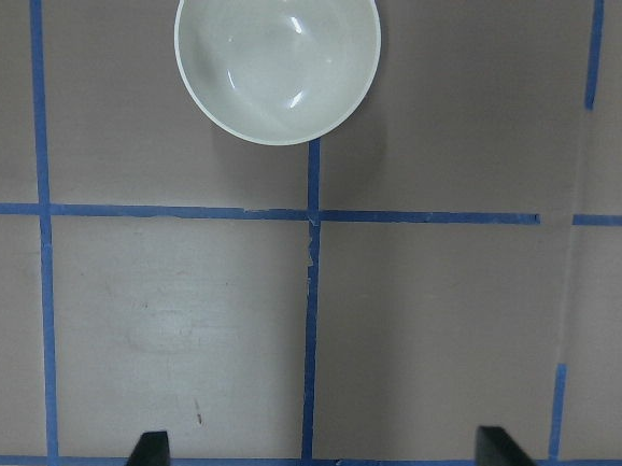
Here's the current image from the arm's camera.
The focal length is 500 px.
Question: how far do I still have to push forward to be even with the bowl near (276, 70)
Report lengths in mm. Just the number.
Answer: 294

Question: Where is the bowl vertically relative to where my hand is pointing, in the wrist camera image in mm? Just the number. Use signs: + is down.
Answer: -189

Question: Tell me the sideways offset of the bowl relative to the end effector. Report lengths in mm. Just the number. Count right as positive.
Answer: -19

